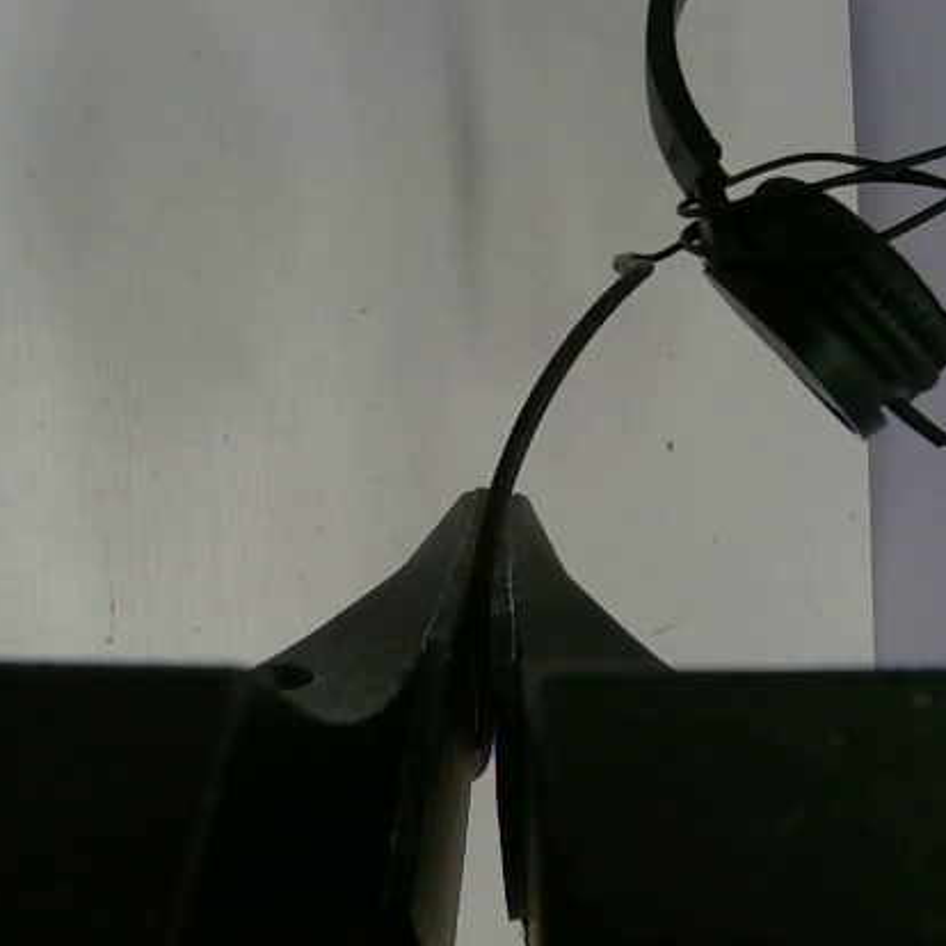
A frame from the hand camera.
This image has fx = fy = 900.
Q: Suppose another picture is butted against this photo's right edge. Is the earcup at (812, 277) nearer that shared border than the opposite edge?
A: yes
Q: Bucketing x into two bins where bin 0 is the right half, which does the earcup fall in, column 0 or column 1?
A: column 0
